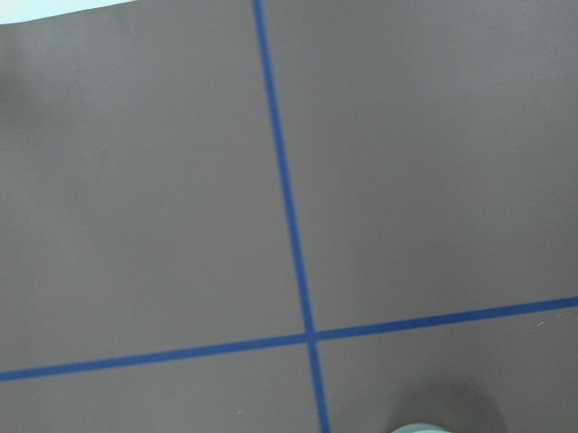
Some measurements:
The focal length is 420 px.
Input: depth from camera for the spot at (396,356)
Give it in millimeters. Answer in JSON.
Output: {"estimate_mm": 426}
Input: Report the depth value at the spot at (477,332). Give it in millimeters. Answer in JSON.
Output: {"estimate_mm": 421}
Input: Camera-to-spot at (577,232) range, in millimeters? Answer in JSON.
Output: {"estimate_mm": 418}
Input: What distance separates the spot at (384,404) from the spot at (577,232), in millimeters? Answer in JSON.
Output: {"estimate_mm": 260}
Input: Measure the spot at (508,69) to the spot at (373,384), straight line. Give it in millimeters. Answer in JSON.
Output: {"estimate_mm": 355}
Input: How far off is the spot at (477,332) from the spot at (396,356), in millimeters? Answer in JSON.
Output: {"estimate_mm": 85}
